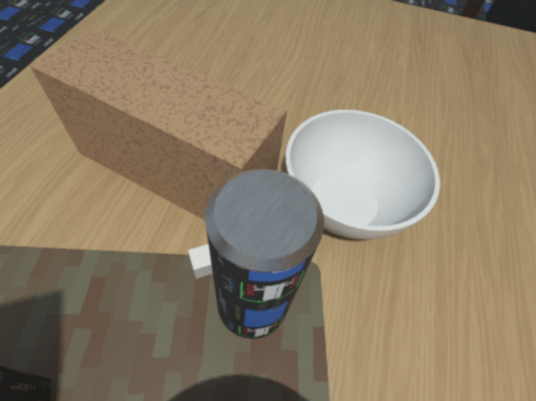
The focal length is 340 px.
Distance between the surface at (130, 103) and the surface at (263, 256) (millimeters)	160
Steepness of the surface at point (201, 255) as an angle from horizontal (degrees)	0
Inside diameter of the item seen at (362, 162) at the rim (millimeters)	116
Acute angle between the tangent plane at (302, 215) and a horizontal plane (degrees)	0
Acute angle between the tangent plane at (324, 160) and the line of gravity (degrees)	39
